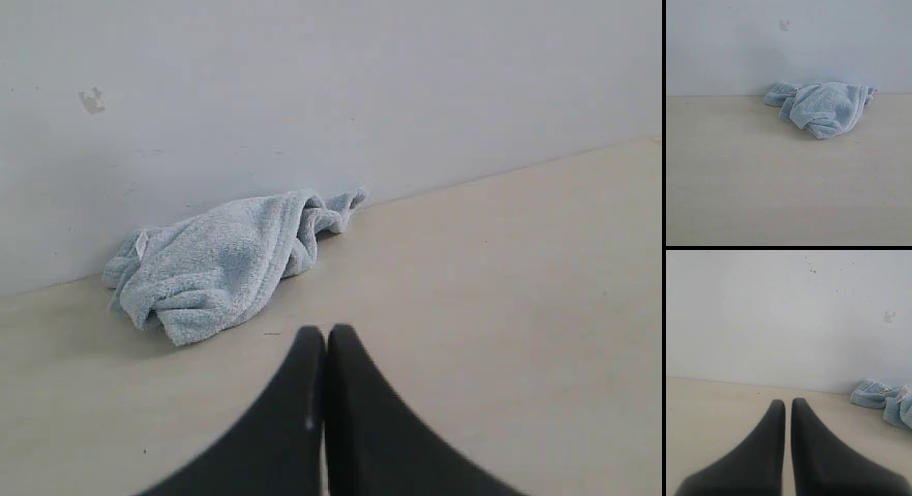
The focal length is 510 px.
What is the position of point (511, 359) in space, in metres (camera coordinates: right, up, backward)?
(0.134, -0.099, -0.378)

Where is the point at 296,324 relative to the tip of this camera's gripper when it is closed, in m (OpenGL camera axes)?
(-0.031, -0.064, -0.370)

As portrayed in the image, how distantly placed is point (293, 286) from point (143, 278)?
161 millimetres

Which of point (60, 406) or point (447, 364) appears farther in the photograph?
point (60, 406)

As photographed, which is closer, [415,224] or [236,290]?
[236,290]

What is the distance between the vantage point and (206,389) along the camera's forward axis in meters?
0.44

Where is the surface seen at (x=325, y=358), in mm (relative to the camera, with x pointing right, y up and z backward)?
(-1, -25, -98)

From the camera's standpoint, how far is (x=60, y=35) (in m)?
0.58

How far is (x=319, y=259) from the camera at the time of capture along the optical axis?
23.46 inches

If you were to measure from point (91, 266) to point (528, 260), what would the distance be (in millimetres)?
581

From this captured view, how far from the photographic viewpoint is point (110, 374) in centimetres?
50.2

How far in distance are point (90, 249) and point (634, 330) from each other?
65.4cm

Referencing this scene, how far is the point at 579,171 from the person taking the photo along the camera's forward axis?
2.018 feet

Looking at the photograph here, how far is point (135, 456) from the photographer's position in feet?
1.29

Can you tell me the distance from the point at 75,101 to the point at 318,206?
0.32 metres

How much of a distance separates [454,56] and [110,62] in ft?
1.31

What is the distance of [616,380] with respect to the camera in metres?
0.34

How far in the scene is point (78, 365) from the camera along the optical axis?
0.53 metres

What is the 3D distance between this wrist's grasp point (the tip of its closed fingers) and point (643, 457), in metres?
0.26

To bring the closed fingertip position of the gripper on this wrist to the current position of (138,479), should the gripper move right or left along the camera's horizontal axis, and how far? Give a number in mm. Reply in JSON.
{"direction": "left", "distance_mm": 138}

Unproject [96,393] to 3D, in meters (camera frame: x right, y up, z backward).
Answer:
(-0.218, -0.158, -0.480)

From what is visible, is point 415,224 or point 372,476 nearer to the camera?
point 372,476

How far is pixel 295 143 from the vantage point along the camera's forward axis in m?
0.65

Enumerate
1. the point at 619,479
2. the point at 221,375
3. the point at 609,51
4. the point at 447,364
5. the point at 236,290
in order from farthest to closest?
the point at 609,51, the point at 236,290, the point at 221,375, the point at 447,364, the point at 619,479

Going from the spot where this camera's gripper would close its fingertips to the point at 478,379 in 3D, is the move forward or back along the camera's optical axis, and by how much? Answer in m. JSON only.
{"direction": "forward", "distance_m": 0.249}

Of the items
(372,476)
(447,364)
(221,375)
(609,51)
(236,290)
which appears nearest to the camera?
(372,476)

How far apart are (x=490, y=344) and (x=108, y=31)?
0.52 meters
